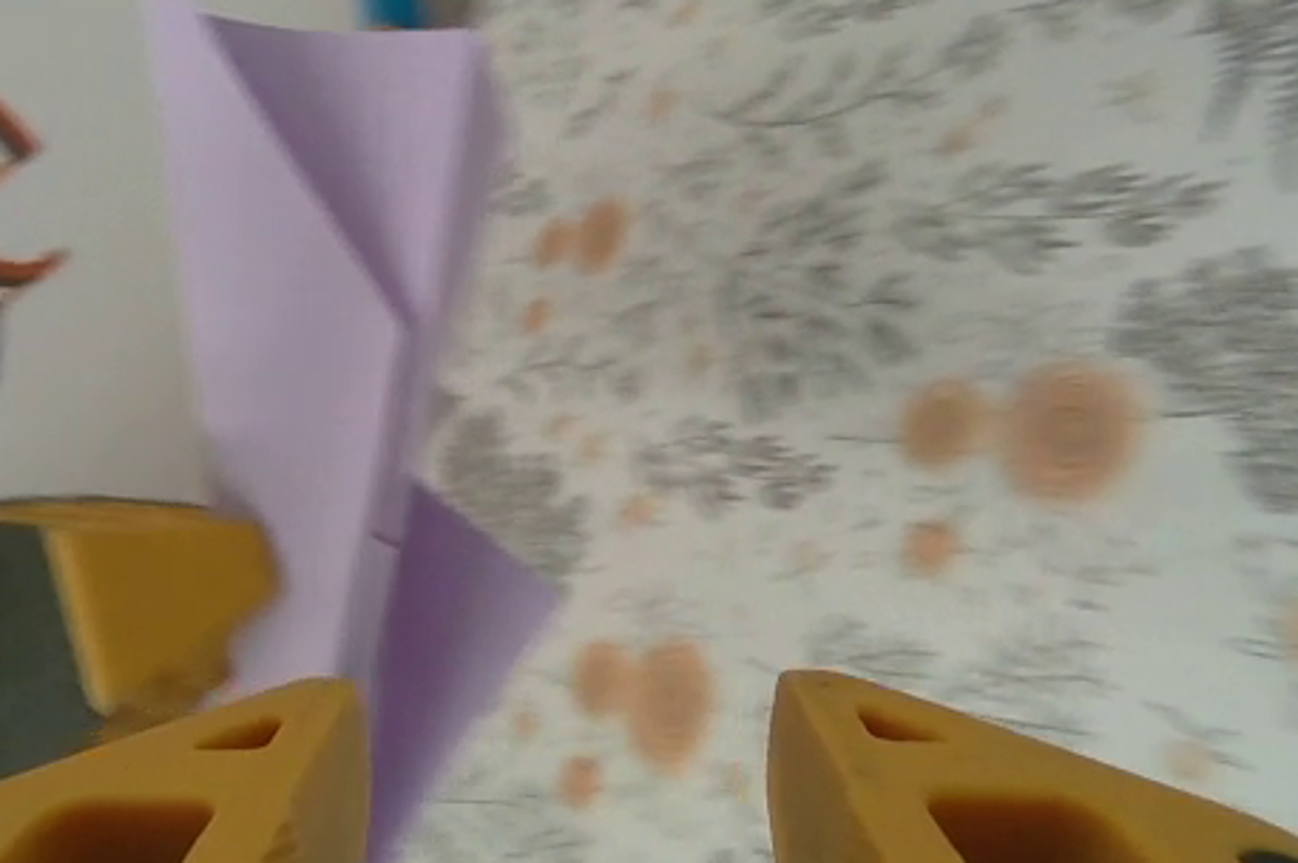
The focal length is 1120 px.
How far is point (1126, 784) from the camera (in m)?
0.072
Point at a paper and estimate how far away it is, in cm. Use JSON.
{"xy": [328, 154], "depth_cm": 22.8}
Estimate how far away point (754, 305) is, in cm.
43.0
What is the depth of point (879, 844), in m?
0.066
